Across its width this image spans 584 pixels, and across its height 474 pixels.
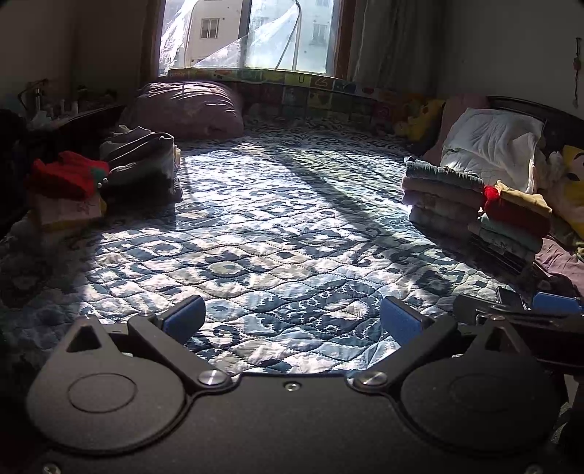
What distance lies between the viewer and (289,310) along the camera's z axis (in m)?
0.399

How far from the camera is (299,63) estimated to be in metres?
1.673

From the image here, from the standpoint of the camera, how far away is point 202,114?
1.262m

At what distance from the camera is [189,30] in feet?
4.625

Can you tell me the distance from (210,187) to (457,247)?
0.707m

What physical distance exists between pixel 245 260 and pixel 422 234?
1.497 ft

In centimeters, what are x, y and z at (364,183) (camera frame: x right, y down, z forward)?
(25.5, -18.7, 94.9)

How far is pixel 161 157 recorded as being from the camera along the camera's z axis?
0.642 meters

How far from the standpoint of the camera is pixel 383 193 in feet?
2.852

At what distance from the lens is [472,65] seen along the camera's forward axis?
1.228 metres

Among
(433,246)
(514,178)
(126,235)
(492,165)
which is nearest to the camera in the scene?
(126,235)

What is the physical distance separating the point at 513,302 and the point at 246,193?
0.728 m

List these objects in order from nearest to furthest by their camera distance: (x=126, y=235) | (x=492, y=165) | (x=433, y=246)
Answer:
(x=126, y=235), (x=433, y=246), (x=492, y=165)

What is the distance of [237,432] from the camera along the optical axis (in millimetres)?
43

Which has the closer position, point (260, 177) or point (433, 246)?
point (433, 246)

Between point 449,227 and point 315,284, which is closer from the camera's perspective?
point 315,284

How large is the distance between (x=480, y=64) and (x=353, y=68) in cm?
92.3

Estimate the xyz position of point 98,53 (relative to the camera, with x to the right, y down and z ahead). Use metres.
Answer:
(-1.499, -1.399, 1.322)

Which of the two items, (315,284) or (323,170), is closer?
(315,284)

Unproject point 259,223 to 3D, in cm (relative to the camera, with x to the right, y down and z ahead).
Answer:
(-7.6, -2.6, 60.8)

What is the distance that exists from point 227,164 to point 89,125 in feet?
3.522

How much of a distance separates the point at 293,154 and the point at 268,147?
0.490 feet

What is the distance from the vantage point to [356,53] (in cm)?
160.2
